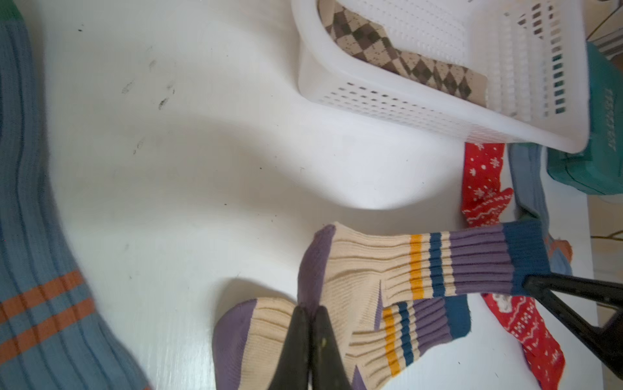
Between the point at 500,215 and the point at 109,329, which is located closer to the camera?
the point at 109,329

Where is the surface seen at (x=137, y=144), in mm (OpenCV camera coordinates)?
(-132, -35, 167)

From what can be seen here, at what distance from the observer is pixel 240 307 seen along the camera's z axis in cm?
18.4

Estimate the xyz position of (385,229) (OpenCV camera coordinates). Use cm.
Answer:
(8.7, 3.9, 25.1)

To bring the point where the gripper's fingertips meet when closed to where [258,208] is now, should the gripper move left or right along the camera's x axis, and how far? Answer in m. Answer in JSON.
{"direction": "left", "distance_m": 0.048}

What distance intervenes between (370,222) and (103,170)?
9.40 inches

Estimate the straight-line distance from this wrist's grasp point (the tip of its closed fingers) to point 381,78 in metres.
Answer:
0.125

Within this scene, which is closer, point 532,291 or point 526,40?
point 532,291

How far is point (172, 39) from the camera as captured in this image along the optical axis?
181 millimetres

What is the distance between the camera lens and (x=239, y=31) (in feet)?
0.667

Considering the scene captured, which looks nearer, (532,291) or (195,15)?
(195,15)

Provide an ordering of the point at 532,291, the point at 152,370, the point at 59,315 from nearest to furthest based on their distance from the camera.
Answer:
1. the point at 59,315
2. the point at 152,370
3. the point at 532,291

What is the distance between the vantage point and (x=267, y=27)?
214 mm

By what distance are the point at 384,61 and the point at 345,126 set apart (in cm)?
7.3

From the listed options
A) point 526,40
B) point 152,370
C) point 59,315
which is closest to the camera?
point 59,315

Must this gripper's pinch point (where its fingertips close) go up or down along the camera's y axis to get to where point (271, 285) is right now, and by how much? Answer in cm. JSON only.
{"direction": "down", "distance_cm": 2.8}

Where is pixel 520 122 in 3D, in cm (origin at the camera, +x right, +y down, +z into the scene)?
(18.0, -5.7, 18.6)

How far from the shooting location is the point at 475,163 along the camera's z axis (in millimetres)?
318

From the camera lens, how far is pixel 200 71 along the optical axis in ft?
0.615

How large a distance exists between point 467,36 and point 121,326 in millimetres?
519

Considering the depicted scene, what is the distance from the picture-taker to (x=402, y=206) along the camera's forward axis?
26.3 centimetres

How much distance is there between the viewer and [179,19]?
0.184m

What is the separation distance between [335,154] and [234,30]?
0.473 feet

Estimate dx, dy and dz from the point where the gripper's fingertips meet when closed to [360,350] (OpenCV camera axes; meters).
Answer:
(0.051, 0.098, 0.124)

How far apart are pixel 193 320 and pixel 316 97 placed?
0.673 feet

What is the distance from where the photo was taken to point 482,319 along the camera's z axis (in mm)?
306

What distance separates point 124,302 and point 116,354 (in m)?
0.031
